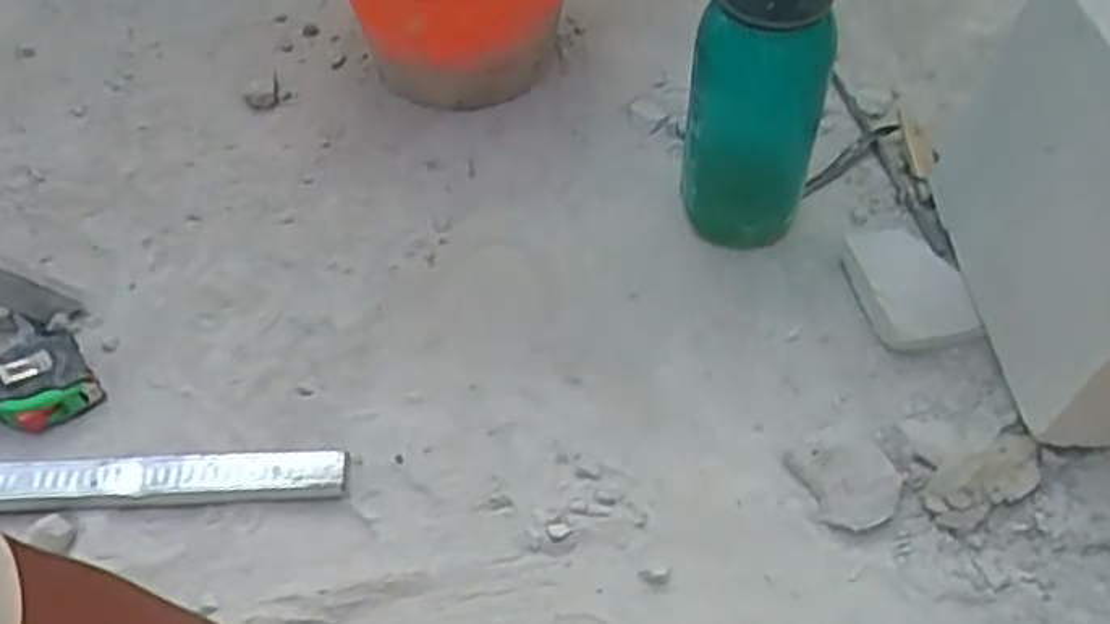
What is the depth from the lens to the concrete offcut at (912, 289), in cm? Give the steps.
Edge pixels: (882, 230), (934, 347)
True span across the line of sight ≈ 9.6 cm
Span in pixels = sqrt((934 - 882)^2 + (347 - 230)^2) = 128 px
Focal length ≈ 1000 px
Depth = focal length * true span / span in pixels = 1000 * 9.6 / 128 = 75.0 cm
